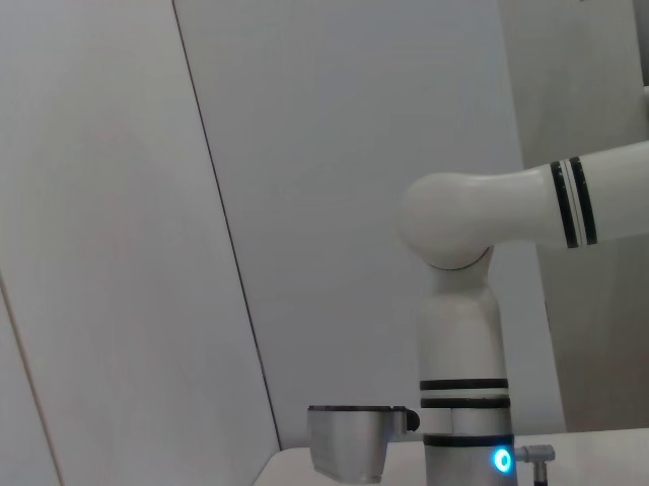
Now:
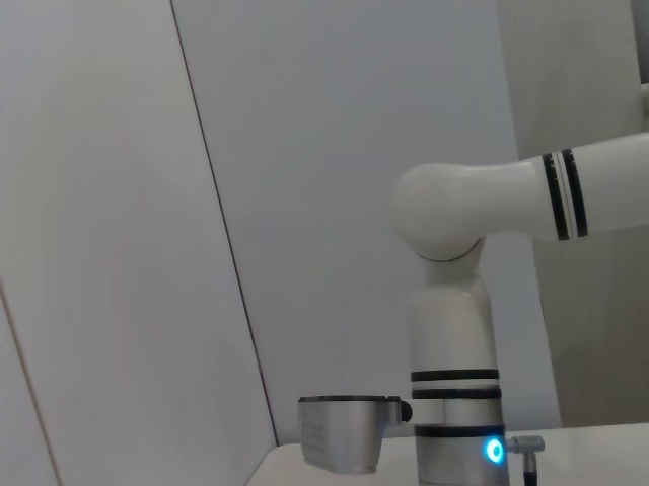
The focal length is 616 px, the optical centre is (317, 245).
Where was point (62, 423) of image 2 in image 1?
[66, 428]
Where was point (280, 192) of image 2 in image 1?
[284, 195]
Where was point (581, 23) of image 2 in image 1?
[584, 27]
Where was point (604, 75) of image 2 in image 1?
[607, 78]
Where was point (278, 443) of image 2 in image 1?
[281, 447]
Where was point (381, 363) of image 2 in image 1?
[386, 368]
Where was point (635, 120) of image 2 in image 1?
[637, 121]
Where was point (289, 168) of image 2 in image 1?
[293, 171]
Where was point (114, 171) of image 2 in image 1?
[118, 174]
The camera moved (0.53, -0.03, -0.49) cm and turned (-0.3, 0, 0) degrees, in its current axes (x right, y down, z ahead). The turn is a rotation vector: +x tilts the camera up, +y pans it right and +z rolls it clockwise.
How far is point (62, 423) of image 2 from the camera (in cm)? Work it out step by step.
Same point in image 1: (66, 428)
Lens distortion: small
Corrected for the turn = (66, 428) rotated by (0.3, 0, 0) degrees = (66, 424)
Disparity in x = 66 − 62 = 4 px, too small to triangulate
Depth ≈ 51.8 cm
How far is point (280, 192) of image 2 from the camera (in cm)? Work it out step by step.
Same point in image 1: (284, 195)
Lens distortion: small
Corrected for the turn = (284, 195) rotated by (0.3, 0, 0) degrees = (284, 192)
Disparity in x = 284 − 280 = 4 px, too small to triangulate
Depth ≈ 82.4 cm
